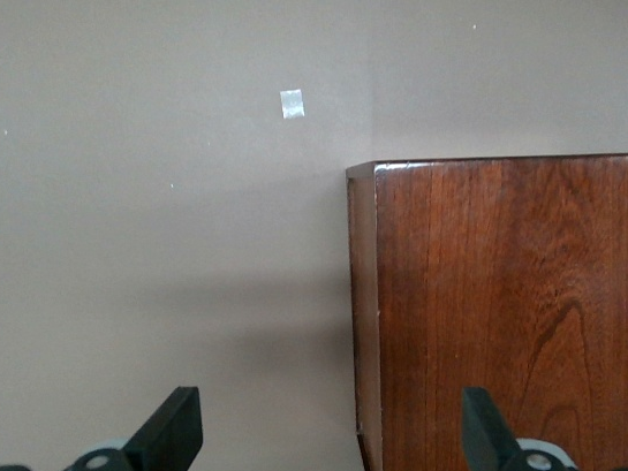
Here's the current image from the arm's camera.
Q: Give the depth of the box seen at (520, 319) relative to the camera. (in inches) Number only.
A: 13.4
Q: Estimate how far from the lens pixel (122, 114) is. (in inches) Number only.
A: 20.2
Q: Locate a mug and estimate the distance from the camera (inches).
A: mug not found
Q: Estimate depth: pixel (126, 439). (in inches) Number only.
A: 21.9
